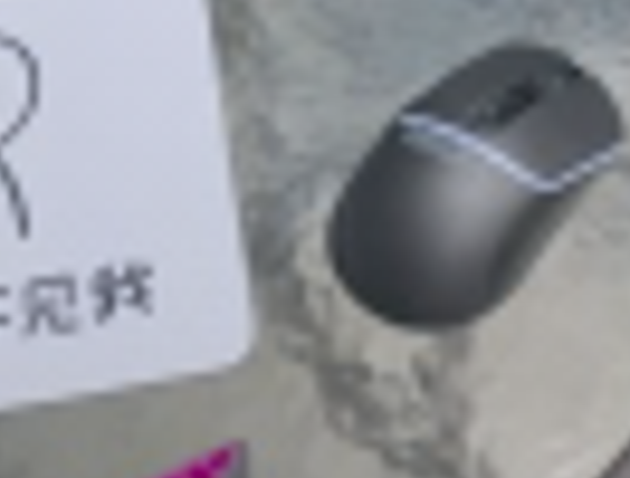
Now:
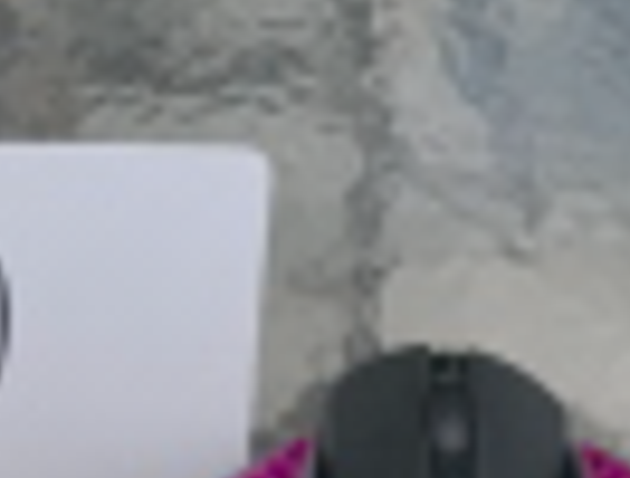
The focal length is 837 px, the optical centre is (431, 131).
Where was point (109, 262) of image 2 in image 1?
[101, 22]
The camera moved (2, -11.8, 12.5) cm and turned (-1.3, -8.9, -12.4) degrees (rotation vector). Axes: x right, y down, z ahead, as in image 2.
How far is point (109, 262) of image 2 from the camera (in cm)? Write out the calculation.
In image 1: (101, 22)
Lens distortion: too large to triangulate
Depth ≈ 23.3 cm
